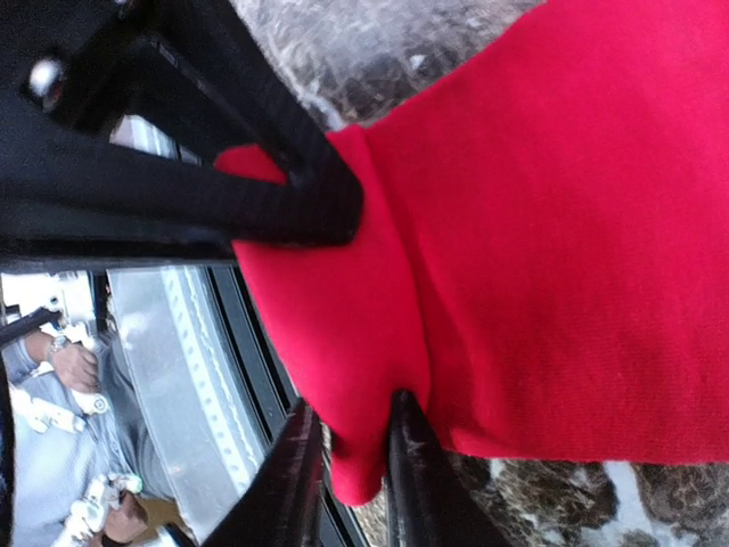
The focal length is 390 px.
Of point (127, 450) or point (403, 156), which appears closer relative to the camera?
point (403, 156)

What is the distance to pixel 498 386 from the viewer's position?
0.237 feet

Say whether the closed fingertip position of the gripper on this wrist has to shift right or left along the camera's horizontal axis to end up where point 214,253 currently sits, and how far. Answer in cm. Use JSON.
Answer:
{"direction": "left", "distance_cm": 2.9}

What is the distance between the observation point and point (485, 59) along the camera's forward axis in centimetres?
6.3

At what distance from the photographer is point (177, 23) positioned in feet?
0.180

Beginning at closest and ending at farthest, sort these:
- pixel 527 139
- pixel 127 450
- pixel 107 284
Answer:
1. pixel 527 139
2. pixel 107 284
3. pixel 127 450

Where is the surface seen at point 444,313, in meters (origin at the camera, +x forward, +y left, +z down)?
(0.080, -0.019, 0.008)

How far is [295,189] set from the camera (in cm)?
6.9

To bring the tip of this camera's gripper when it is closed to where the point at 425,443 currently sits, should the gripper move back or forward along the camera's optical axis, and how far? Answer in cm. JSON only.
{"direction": "back", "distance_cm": 2.0}

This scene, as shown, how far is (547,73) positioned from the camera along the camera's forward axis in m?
0.056

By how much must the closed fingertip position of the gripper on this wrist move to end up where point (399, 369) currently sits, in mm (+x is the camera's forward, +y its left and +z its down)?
(-2, -8, -10)

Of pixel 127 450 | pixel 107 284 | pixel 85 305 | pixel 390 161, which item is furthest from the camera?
pixel 85 305

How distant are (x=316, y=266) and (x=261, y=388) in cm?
10.2

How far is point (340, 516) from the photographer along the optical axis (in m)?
0.135

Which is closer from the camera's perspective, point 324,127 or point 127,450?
point 324,127

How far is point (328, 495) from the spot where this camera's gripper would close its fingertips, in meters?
0.081

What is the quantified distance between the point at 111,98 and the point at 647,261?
0.111 m

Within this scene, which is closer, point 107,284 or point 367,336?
point 367,336

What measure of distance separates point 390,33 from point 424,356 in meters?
0.075

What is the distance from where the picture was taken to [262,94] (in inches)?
2.57

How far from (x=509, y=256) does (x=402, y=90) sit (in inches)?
1.74

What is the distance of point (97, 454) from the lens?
690mm

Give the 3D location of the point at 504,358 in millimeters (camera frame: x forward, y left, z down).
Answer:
(71, -29, 16)

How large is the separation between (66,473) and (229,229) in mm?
954

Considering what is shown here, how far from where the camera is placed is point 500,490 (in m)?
0.077

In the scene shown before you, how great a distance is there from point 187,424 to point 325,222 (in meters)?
0.274

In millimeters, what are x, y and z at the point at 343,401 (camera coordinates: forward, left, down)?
(73, 2, 25)
